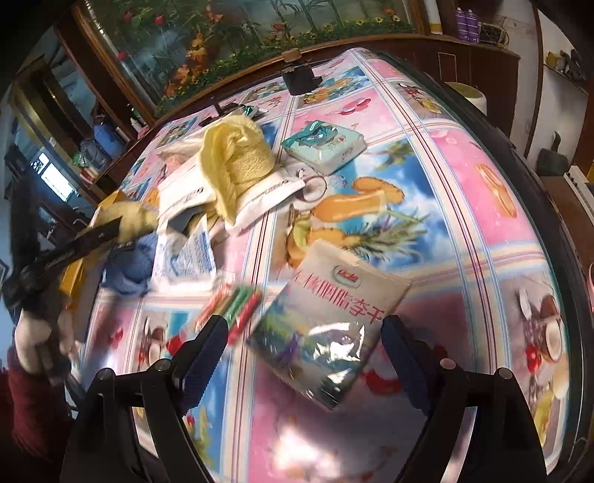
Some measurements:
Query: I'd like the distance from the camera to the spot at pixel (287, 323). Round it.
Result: 5 inches
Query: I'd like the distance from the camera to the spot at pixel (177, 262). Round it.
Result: 7 inches
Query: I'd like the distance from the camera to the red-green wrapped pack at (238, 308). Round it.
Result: 6 inches
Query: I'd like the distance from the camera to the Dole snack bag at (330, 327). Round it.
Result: 5 inches
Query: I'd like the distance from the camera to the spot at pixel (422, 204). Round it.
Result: 6 inches
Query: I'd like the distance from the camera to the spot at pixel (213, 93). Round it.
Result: 41 inches
